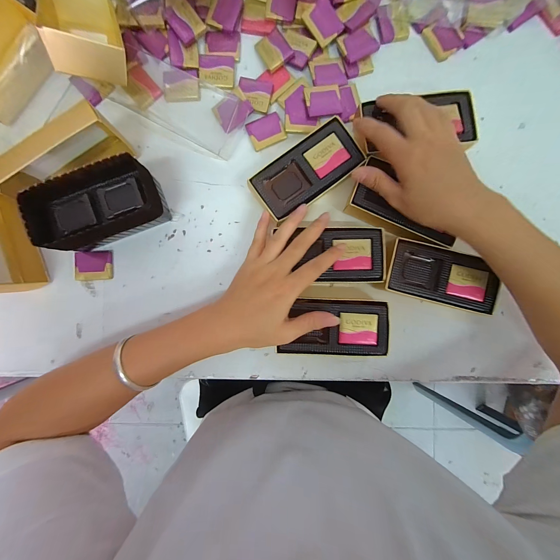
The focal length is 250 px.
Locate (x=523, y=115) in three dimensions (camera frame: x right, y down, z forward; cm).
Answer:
(28.5, -19.2, 29.2)

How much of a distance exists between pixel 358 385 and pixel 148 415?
0.999m

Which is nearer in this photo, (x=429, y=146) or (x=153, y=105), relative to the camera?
(x=429, y=146)

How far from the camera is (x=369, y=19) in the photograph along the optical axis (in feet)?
0.924

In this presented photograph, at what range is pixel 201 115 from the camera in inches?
11.37

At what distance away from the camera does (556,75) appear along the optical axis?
0.291 metres

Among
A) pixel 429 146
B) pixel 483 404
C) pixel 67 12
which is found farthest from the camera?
pixel 483 404

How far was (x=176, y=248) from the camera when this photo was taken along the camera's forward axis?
0.943 feet

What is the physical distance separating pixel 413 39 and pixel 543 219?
10.06 inches

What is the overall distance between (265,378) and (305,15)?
40.6 centimetres

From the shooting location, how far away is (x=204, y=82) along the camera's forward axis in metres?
0.283

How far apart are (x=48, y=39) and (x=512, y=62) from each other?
47.3 cm

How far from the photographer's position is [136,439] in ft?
3.315

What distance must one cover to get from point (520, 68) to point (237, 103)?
13.16 inches

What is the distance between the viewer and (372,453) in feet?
0.801

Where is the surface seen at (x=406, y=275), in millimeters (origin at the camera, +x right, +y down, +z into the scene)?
(134, -5, 264)

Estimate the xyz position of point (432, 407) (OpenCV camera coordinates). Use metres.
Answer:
(0.615, 0.516, 1.007)

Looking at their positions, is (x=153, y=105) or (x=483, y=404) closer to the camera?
(x=153, y=105)

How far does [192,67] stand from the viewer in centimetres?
28.1

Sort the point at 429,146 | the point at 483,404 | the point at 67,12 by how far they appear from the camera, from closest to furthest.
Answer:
the point at 429,146, the point at 67,12, the point at 483,404

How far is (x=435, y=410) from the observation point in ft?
3.271

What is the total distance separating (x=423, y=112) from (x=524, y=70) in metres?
0.196

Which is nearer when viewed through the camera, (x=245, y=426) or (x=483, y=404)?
(x=245, y=426)
